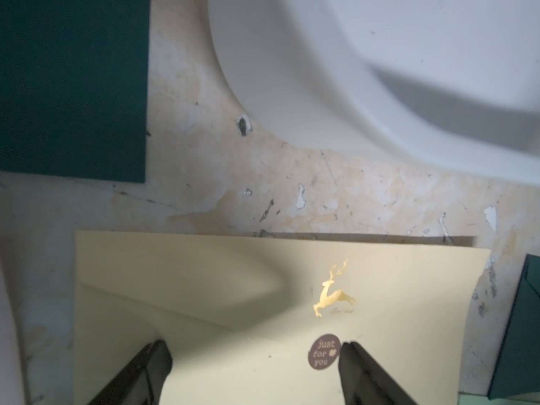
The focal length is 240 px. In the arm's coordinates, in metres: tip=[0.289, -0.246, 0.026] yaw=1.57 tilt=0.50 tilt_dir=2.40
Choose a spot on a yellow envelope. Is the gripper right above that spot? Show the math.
Yellow envelope: at (225, 296)
Where the gripper would land: (249, 337)
Gap right in the image ≈ -0.011 m
Gap up in the image ≈ 0.020 m
Image right, in the arm's axes = (cos(yaw), sin(yaw)) = (cos(1.57), sin(1.57)) = (0.001, 1.000)
Image up, in the arm's axes = (-sin(yaw), cos(yaw)) = (-1.000, 0.001)
Move = gap right × image right + gap up × image up = -0.011 × (0.001, 1.000) + 0.020 × (-1.000, 0.001) = (-0.020, -0.011) m
Target = tip + move = (0.289, -0.246) + (-0.020, -0.011) = (0.269, -0.257) m
Length of the move = √((-0.020)² + (-0.011)²) = 0.023 m
Lined up (within 0.02 m)? 0.023 ≥ 0.02, so no
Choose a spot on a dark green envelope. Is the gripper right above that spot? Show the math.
Dark green envelope: at (36, 71)
Where the gripper would land: (249, 337)
Gap right in the image ≈ -0.067 m
Gap up in the image ≈ 0.095 m
Image right, in the arm's axes = (cos(yaw), sin(yaw)) = (cos(1.57), sin(1.57)) = (0.001, 1.000)
Image up, in the arm's axes = (-sin(yaw), cos(yaw)) = (-1.000, 0.001)
Move = gap right × image right + gap up × image up = -0.067 × (0.001, 1.000) + 0.095 × (-1.000, 0.001) = (-0.095, -0.067) m
Target = tip + move = (0.289, -0.246) + (-0.095, -0.067) = (0.194, -0.313) m
Length of the move = √((-0.095)² + (-0.067)²) = 0.116 m
Lined up (within 0.02 m)? 0.116 ≥ 0.02, so no
